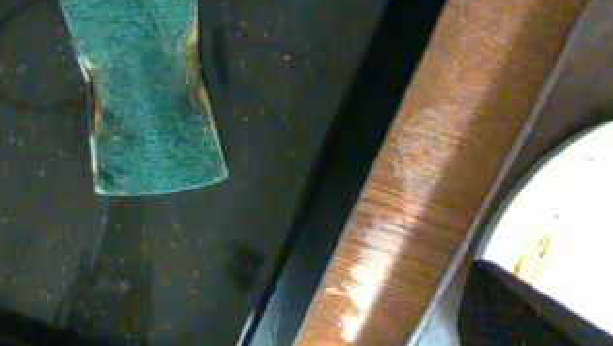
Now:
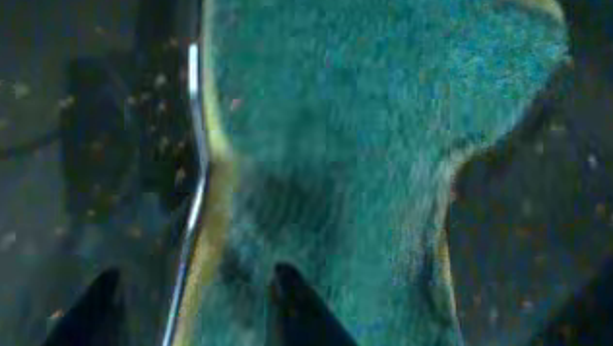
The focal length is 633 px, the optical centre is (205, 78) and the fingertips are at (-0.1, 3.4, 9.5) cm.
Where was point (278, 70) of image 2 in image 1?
[92, 23]
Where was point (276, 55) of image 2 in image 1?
[89, 17]
